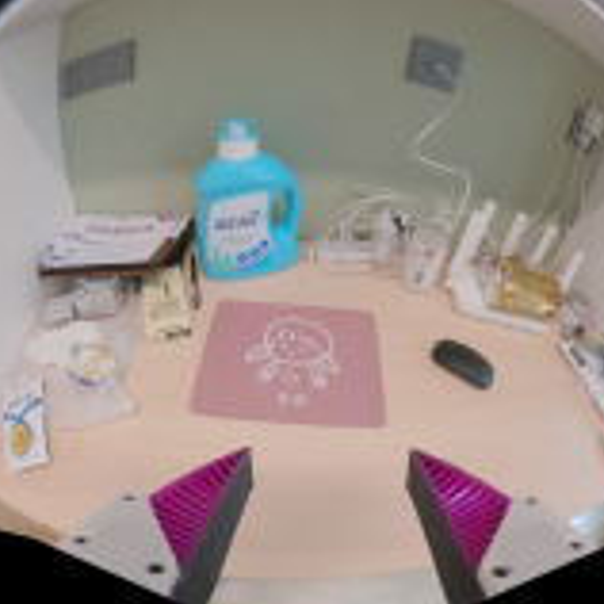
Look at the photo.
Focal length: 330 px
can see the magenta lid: 0.
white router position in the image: [479, 292]
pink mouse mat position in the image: [284, 361]
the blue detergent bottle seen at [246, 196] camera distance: 49 cm.
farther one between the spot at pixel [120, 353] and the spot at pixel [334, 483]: The spot at pixel [120, 353].
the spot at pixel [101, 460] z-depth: 34 cm.
